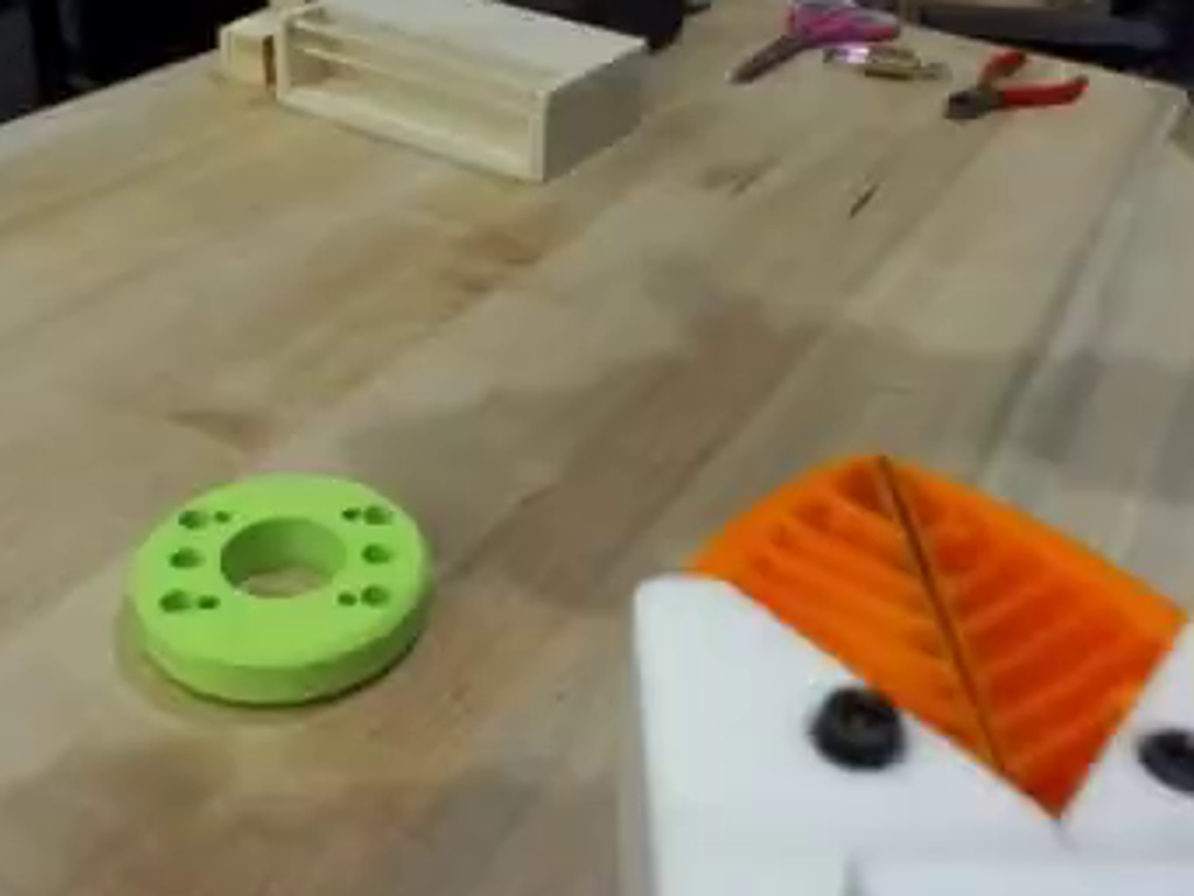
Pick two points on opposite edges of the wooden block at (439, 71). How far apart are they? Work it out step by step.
Actual size ≈ 21.2 cm
Opposite edges: (281, 30), (633, 123)
Size in pixels = sqrt((633 - 281)^2 + (123 - 30)^2) = 364 px
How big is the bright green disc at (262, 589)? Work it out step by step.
Actual size ≈ 8.5 cm
Opposite edges: (131, 589), (425, 589)
Size in pixels = 425 - 131 = 294 px
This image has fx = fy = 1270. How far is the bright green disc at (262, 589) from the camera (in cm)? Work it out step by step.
Distance = focal length * actual size / size in pixels = 1270 * 8.5 / 294 = 36.7 cm
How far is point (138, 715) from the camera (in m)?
0.360
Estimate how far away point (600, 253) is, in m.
0.616
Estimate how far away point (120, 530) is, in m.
0.425
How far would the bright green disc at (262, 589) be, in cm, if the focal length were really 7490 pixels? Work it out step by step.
Distance = focal length * actual size / size in pixels = 7490 * 8.5 / 294 = 216.5 cm
